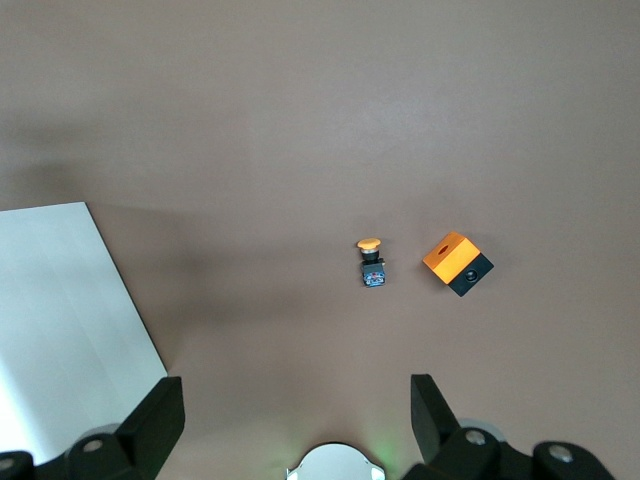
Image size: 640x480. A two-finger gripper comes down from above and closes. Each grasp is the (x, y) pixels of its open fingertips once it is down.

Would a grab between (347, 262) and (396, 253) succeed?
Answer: Yes

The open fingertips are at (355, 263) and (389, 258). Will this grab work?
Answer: Yes

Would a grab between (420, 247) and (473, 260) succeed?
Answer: No

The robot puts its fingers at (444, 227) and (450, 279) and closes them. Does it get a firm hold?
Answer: No

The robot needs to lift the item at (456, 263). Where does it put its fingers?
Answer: [[439, 283], [474, 240]]

